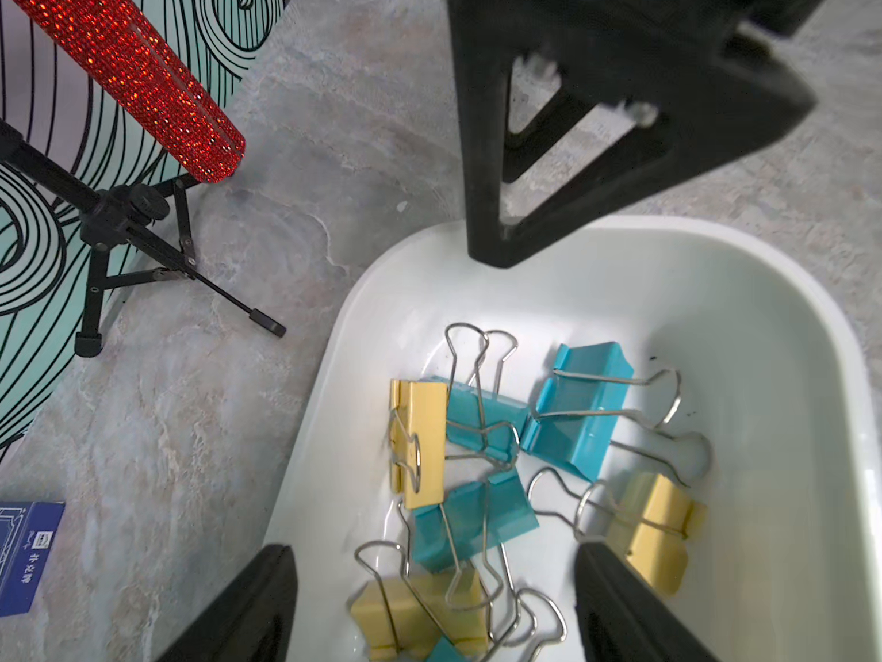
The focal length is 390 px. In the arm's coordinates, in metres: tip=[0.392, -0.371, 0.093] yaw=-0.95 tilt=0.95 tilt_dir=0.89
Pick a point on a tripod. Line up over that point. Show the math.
Tripod: pixel (127, 203)
Going straight down, the gripper lands at: (499, 551)
Gap right in the image ≈ -0.209 m
Gap up in the image ≈ 0.186 m
Image right, in the arm's axes = (cos(yaw), sin(yaw)) = (cos(-0.95), sin(-0.95)) = (0.582, -0.813)
Image up, in the arm's axes = (-sin(yaw), cos(yaw)) = (0.813, 0.582)
Move = gap right × image right + gap up × image up = -0.209 × (0.582, -0.813) + 0.186 × (0.813, 0.582) = (0.030, 0.278) m
Target = tip + move = (0.392, -0.371) + (0.030, 0.278) = (0.422, -0.093) m
Length of the move = √(0.030² + 0.278²) = 0.280 m
Lined up before the move (within 0.02 m)? 0.280 ≥ 0.02, so no
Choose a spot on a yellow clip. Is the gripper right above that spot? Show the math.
Yellow clip: pixel (418, 400)
Going straight down, the gripper lands at: (499, 551)
Gap right in the image ≈ -0.028 m
Gap up in the image ≈ 0.058 m
Image right, in the arm's axes = (cos(yaw), sin(yaw)) = (cos(-0.95), sin(-0.95)) = (0.582, -0.813)
Image up, in the arm's axes = (-sin(yaw), cos(yaw)) = (0.813, 0.582)
Move = gap right × image right + gap up × image up = -0.028 × (0.582, -0.813) + 0.058 × (0.813, 0.582) = (0.031, 0.057) m
Target = tip + move = (0.392, -0.371) + (0.031, 0.057) = (0.423, -0.314) m
Length of the move = √(0.031² + 0.057²) = 0.065 m
Lined up (within 0.02 m)? 0.065 ≥ 0.02, so no
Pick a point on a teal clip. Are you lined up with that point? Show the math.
Teal clip: pixel (506, 508)
Going straight down, the gripper lands at: (499, 551)
Gap right in the image ≈ 0.006 m
Gap up in the image ≈ 0.015 m
Image right, in the arm's axes = (cos(yaw), sin(yaw)) = (cos(-0.95), sin(-0.95)) = (0.582, -0.813)
Image up, in the arm's axes = (-sin(yaw), cos(yaw)) = (0.813, 0.582)
Move = gap right × image right + gap up × image up = 0.006 × (0.582, -0.813) + 0.015 × (0.813, 0.582) = (0.016, 0.004) m
Target = tip + move = (0.392, -0.371) + (0.016, 0.004) = (0.408, -0.367) m
Length of the move = √(0.016² + 0.004²) = 0.016 m
Lined up (within 0.02 m)? 0.016 < 0.02, so yes
